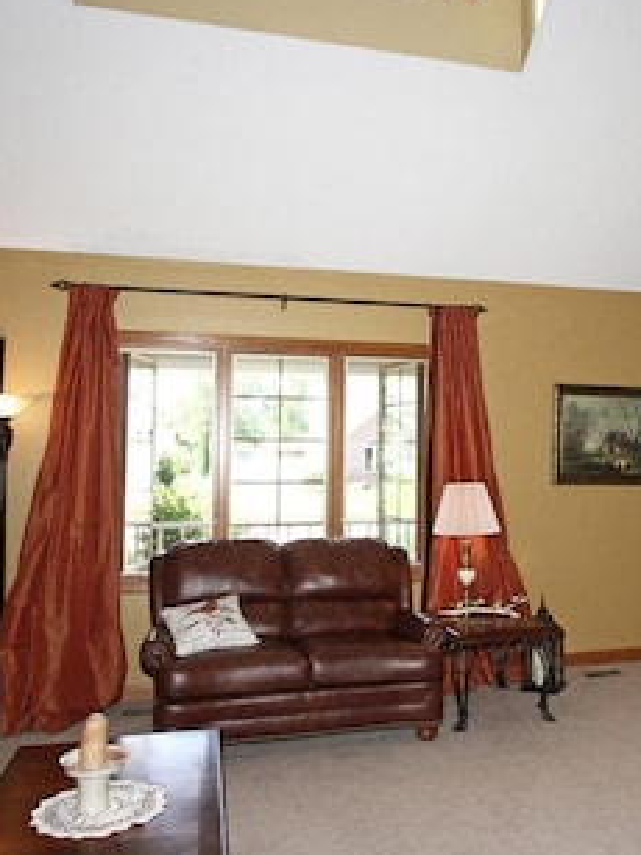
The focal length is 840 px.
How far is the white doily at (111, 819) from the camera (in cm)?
226.6
